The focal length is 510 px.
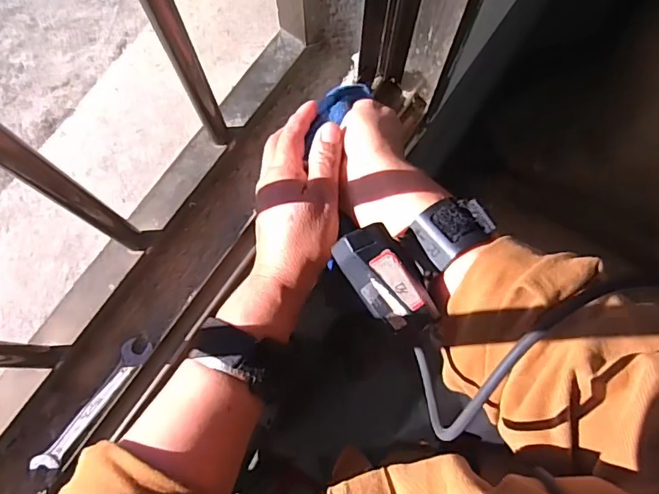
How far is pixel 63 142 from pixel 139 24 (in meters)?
0.765

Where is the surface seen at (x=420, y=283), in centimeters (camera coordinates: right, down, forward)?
(5.3, 2.1, 29.3)

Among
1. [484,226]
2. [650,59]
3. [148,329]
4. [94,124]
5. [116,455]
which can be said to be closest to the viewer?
[116,455]

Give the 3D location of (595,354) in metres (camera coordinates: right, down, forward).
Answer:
(0.131, 0.053, 0.250)

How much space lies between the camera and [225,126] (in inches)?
18.25

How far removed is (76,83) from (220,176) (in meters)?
1.930

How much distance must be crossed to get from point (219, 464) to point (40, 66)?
2295 mm

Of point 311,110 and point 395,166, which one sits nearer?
point 395,166

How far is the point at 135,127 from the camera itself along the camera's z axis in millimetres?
1623

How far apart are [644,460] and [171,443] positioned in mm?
233

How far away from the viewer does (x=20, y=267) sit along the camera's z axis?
1.542m

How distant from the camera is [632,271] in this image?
1245mm

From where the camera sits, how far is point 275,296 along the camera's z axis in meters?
0.326

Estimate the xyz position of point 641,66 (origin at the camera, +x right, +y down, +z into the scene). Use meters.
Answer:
(0.697, -0.404, 1.134)

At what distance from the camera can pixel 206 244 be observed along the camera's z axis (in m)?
0.473

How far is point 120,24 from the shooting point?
2.132 meters

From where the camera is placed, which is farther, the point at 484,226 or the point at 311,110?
the point at 311,110

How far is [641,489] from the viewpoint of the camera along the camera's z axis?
8.53 inches

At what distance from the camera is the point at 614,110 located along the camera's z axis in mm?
1181

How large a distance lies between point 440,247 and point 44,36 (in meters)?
2.373

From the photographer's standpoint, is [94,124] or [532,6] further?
[94,124]

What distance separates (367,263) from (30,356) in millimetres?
292

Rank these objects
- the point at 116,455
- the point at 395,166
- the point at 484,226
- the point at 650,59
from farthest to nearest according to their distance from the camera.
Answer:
the point at 650,59 → the point at 395,166 → the point at 484,226 → the point at 116,455
